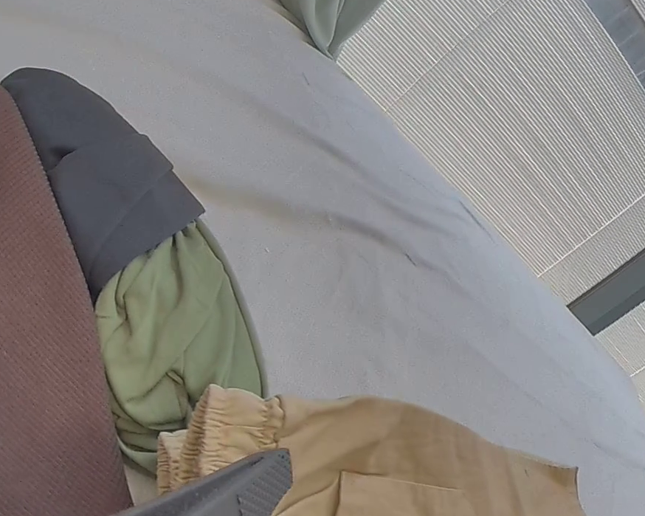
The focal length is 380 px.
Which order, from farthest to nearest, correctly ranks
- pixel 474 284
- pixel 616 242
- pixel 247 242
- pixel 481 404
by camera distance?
1. pixel 616 242
2. pixel 474 284
3. pixel 481 404
4. pixel 247 242

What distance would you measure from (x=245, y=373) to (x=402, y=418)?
3.67 inches

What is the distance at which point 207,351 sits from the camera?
0.21 metres

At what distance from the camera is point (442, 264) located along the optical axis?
56.9cm

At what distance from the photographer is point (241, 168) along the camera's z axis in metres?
0.38

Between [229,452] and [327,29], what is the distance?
989 mm

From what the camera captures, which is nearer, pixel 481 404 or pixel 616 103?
pixel 481 404

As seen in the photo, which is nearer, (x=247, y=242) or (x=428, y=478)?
(x=428, y=478)

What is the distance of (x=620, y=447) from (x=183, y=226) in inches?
34.46

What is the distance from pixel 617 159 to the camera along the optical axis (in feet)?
3.00

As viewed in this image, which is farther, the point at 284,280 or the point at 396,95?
the point at 396,95

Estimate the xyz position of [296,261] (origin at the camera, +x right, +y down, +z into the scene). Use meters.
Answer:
(-0.023, 0.003, 0.349)

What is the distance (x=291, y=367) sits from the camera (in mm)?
271

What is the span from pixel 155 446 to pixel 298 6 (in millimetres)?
966

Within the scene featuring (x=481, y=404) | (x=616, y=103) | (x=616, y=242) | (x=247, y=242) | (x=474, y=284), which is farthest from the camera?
(x=616, y=242)

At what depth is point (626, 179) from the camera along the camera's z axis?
929mm

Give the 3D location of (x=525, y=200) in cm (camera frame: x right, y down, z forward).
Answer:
(63.8, -19.2, 108.9)

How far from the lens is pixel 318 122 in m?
0.58

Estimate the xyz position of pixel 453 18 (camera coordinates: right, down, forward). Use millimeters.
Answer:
(328, -698, 941)

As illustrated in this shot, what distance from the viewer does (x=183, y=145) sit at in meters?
0.34

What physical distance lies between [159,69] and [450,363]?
17.41 inches

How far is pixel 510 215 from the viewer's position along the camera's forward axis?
1.13 metres

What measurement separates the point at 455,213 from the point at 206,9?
63.0 centimetres
